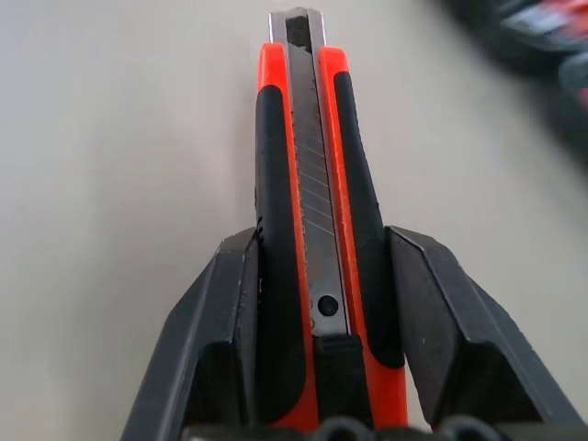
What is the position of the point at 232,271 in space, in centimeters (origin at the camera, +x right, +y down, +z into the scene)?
(-1.2, 0.9, 6.9)

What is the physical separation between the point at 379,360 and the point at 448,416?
1.7 centimetres

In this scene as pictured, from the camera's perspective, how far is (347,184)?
0.313ft

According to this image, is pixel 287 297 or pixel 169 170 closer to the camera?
pixel 287 297

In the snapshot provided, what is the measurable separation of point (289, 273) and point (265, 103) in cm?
5.2

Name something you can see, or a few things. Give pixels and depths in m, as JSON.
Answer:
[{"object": "knife", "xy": [309, 185], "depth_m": 0.096}]

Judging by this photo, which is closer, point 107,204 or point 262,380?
point 262,380

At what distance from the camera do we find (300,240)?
88 mm

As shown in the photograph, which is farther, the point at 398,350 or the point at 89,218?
the point at 89,218

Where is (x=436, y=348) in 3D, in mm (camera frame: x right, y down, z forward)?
(25, 23, 64)

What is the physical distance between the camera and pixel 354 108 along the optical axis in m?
0.109

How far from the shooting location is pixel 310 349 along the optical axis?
3.06 inches

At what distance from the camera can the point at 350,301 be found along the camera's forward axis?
0.271 feet

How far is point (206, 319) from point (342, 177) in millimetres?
53

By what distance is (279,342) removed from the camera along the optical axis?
77 millimetres

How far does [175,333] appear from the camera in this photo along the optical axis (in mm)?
60

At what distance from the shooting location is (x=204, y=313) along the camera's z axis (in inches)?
2.42

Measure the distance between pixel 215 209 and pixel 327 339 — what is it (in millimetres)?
61
